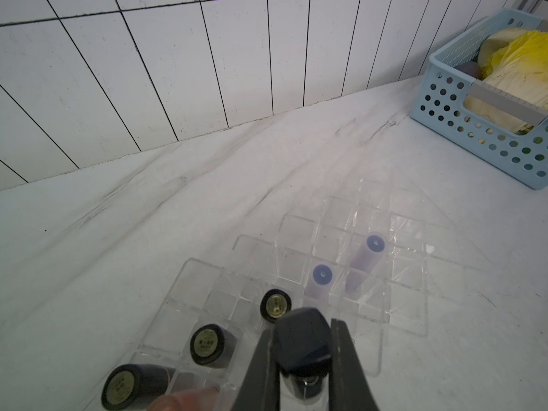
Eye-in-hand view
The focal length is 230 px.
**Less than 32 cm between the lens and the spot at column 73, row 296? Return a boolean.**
True

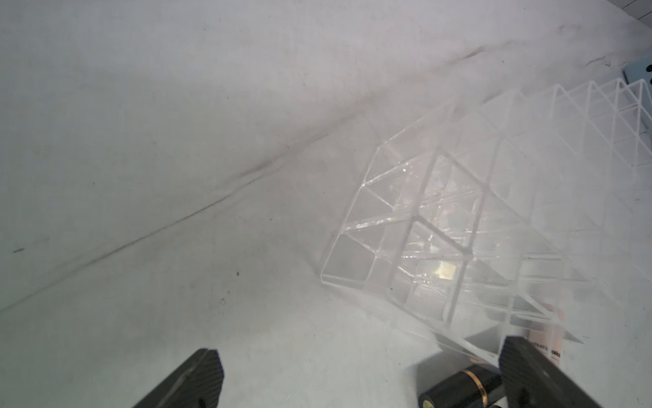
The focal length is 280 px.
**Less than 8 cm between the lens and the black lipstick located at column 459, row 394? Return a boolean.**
False

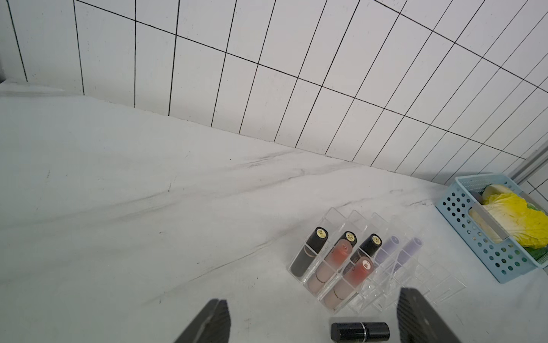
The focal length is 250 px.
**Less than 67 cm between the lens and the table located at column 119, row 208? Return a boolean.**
True

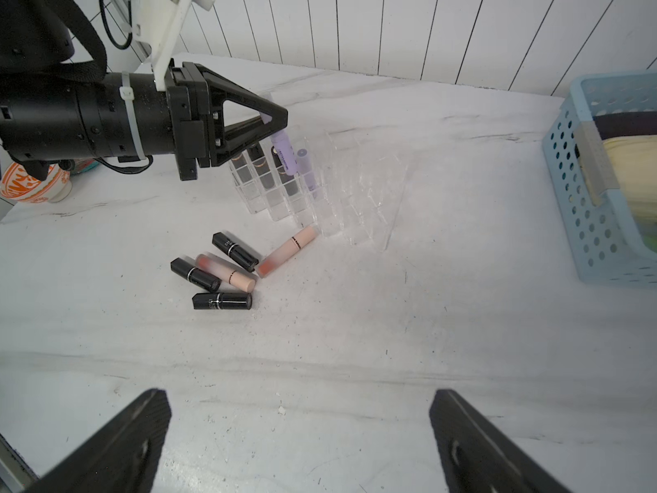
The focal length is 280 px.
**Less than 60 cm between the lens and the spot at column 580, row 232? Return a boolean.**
True

